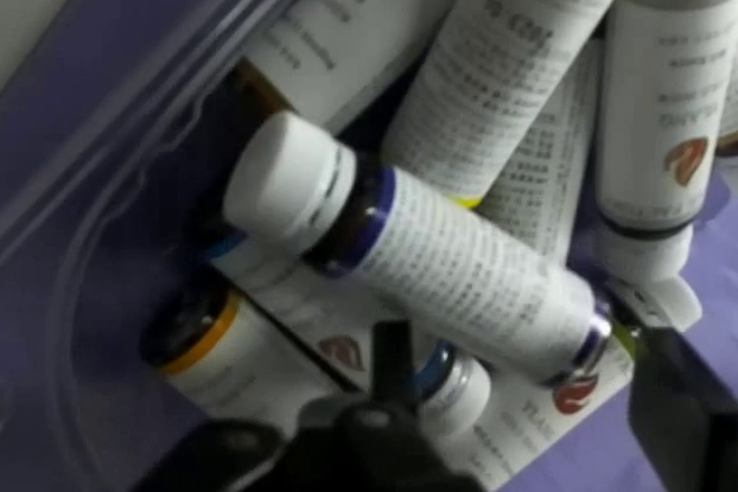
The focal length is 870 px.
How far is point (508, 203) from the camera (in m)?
0.172
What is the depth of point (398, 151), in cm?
16.1
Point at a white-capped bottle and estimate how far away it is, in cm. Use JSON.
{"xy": [338, 208], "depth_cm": 14.5}
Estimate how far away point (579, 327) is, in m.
0.168
